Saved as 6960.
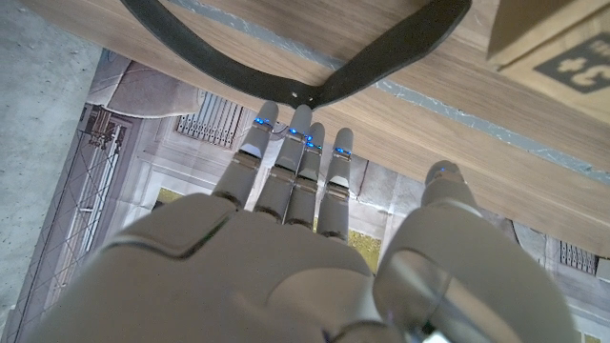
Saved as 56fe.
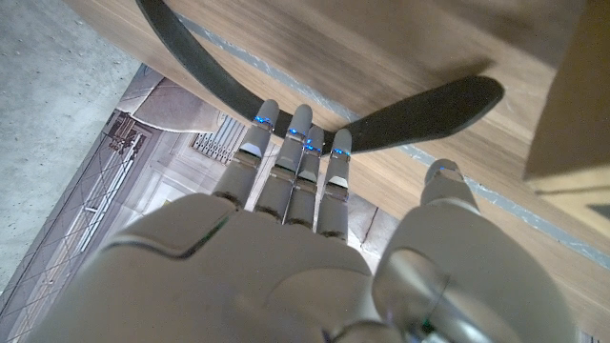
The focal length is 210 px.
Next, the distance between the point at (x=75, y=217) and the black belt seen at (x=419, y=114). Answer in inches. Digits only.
27.0
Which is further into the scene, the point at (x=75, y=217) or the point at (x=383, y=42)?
point at (x=75, y=217)
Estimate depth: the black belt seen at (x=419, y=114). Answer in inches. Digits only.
5.3
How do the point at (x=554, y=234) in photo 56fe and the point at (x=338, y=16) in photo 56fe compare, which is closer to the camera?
point at (x=338, y=16) in photo 56fe
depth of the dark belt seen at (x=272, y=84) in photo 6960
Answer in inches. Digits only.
11.1
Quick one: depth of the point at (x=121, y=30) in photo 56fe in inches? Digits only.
14.7
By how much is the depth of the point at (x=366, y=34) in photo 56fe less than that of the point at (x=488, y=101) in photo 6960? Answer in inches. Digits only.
2.3
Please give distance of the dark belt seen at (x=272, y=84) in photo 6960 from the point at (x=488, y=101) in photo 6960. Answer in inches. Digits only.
9.2
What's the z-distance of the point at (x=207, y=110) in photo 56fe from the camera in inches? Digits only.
20.1
